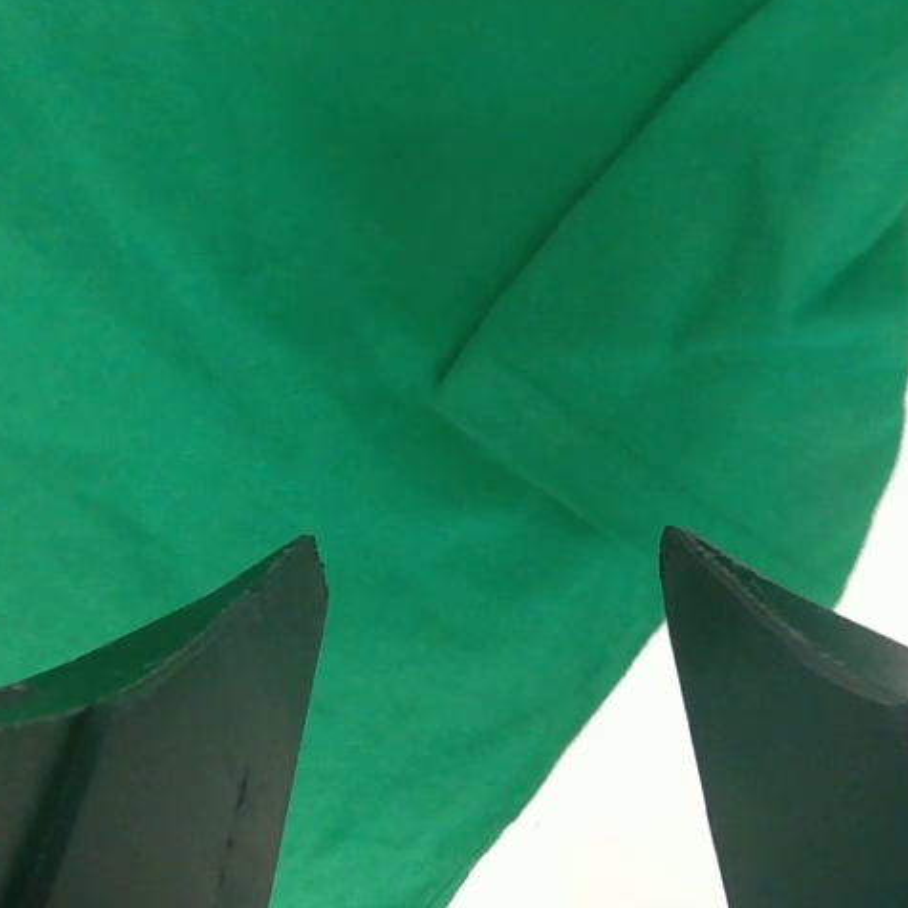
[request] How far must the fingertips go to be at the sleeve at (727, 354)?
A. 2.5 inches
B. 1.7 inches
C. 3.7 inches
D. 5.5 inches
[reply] C. 3.7 inches
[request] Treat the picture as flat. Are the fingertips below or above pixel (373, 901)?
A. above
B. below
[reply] A. above
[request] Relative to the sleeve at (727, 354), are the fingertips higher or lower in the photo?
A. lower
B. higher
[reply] A. lower
